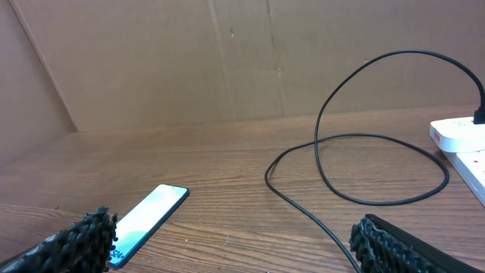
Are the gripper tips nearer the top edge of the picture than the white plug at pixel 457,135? No
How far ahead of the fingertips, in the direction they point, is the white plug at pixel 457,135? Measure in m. 0.234 metres
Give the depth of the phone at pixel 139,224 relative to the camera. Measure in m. 0.380 metres
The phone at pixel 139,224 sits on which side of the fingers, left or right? Left
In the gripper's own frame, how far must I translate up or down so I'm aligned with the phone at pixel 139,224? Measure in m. Down: 0.213 metres
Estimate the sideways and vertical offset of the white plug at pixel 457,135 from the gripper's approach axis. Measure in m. Right: 0.296 metres, then down: 0.067 metres
